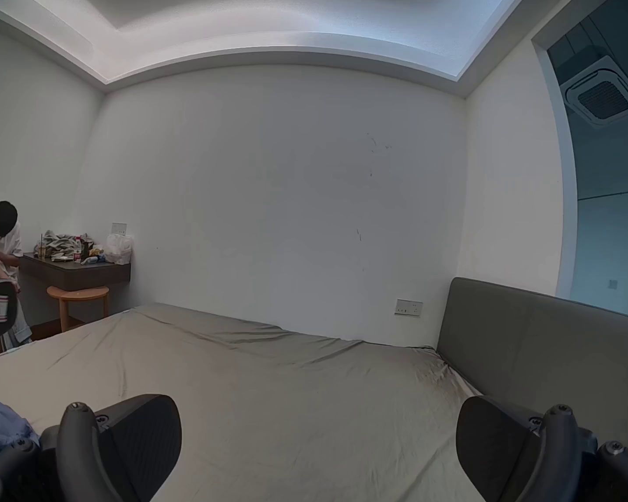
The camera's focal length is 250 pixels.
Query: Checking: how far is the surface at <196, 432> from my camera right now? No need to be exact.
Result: 19 inches
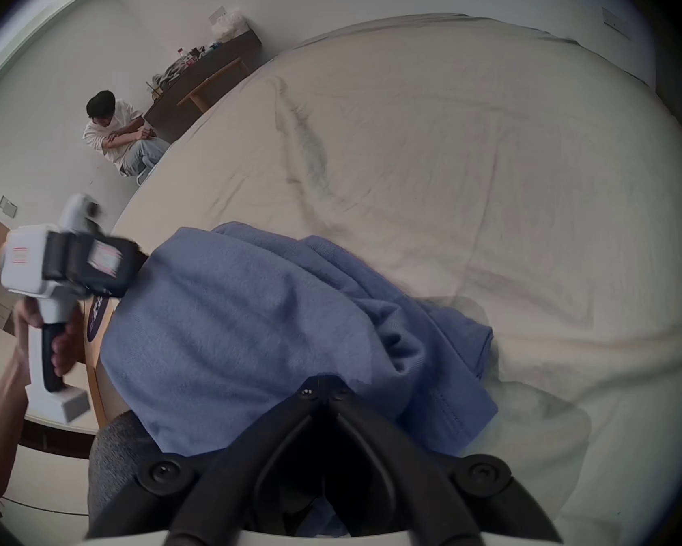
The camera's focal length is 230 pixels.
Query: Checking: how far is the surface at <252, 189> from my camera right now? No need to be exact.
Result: 8 inches
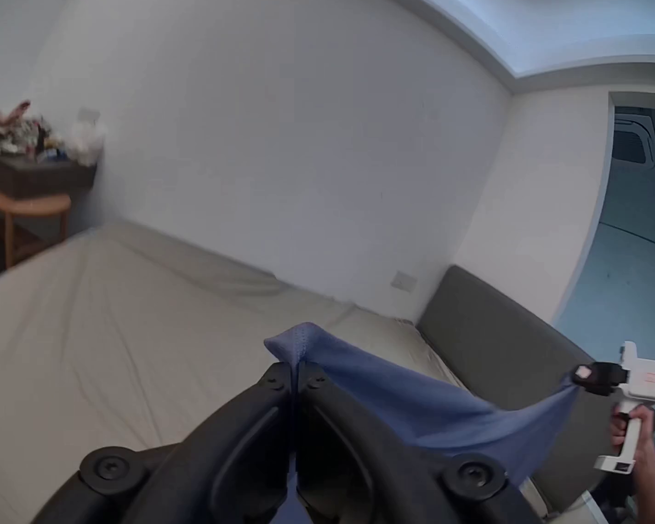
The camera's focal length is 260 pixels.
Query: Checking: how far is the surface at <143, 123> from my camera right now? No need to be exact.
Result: 40 inches
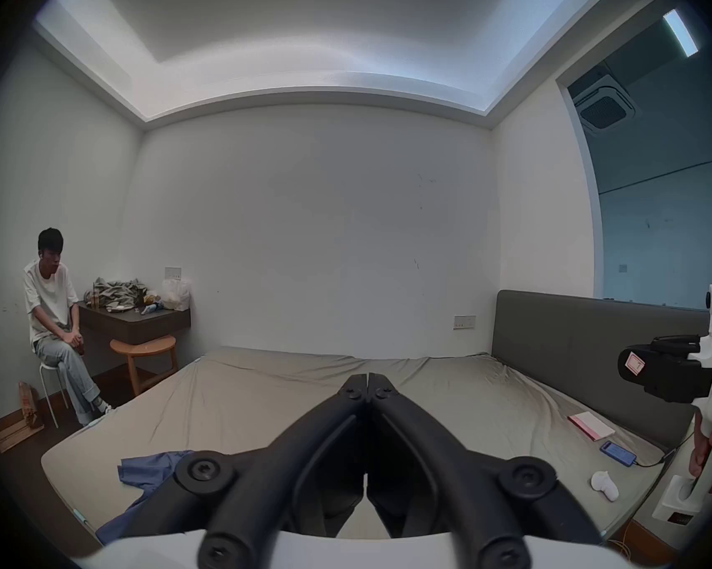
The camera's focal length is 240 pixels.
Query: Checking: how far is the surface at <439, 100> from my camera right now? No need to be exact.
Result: 53 inches
